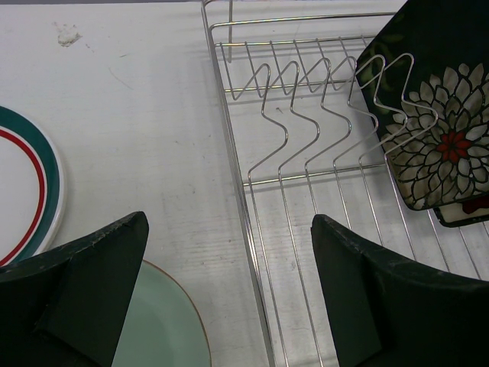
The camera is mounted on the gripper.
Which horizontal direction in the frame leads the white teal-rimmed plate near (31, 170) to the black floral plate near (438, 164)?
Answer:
right
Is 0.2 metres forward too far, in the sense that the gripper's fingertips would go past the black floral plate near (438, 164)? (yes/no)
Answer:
yes
